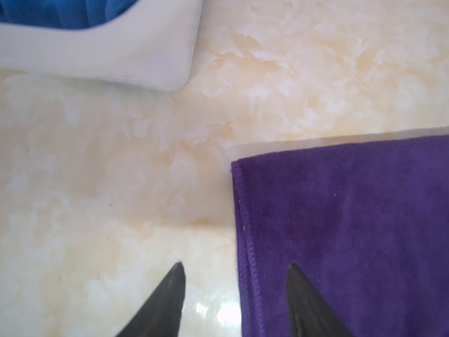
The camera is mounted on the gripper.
For the fingertips to be even with the blue towel near [40, 7], the arm must advance 4.7 inches.
The blue towel near [40, 7] is positioned to the gripper's left.
